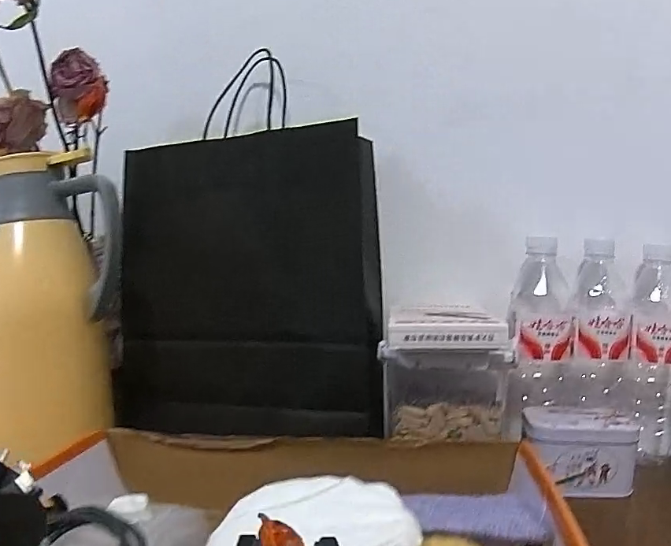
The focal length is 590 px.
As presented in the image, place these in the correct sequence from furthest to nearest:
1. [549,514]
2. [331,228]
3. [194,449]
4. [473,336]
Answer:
[331,228]
[473,336]
[194,449]
[549,514]

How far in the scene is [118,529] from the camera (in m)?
0.293

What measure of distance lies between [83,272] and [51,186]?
83 mm

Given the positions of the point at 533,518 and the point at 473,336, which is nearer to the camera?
the point at 533,518

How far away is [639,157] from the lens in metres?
0.565

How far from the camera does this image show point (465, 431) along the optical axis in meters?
0.475

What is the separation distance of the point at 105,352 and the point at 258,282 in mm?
153

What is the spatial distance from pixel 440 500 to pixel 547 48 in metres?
0.496

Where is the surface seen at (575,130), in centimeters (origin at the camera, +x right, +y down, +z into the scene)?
(25.3, -16.3, 57.9)

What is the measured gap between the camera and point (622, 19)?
0.564 meters

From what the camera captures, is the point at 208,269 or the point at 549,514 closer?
the point at 549,514

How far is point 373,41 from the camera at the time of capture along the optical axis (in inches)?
24.41

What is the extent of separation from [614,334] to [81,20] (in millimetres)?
744

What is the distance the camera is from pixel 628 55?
56.4 centimetres

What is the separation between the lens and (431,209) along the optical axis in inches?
24.10

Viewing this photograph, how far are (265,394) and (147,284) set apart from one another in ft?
0.536

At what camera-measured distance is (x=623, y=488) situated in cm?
44.3

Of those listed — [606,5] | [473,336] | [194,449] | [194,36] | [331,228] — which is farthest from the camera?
[194,36]

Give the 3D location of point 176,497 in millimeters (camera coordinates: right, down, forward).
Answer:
(-124, 172, 420)

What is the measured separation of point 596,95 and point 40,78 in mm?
686

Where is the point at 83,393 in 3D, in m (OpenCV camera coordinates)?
(-0.214, 0.096, 0.458)

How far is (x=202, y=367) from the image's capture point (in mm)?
546

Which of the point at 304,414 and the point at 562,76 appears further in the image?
the point at 562,76
